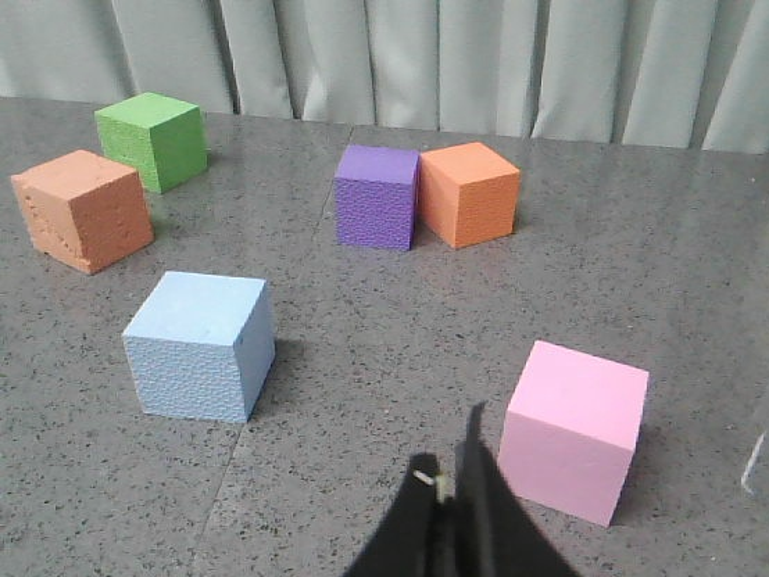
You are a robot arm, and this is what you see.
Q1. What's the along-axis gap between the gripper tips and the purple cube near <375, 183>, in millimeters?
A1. 423 mm

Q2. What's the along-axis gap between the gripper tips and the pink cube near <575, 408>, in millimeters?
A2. 200 mm

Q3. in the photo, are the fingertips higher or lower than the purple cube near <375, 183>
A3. Lower

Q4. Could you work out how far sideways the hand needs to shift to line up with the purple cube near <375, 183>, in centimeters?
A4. 5.5 cm left

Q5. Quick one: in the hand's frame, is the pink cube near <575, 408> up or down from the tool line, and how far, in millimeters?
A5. 89 mm down

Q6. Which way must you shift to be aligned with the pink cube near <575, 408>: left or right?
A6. Right

